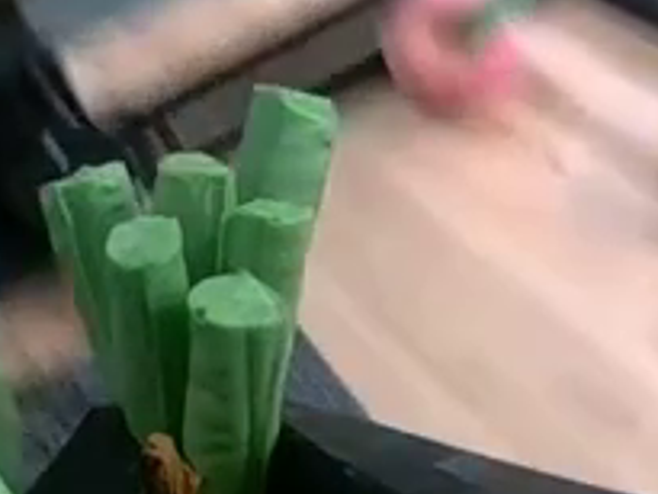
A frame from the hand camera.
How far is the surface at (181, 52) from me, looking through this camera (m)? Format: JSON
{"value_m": 0.70}
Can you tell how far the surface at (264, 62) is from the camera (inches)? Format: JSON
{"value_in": 26}
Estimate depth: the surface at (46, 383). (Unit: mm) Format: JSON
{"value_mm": 518}
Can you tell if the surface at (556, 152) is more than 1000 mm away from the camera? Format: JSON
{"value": false}
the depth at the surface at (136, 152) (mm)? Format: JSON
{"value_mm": 607}
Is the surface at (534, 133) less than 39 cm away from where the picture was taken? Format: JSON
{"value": false}
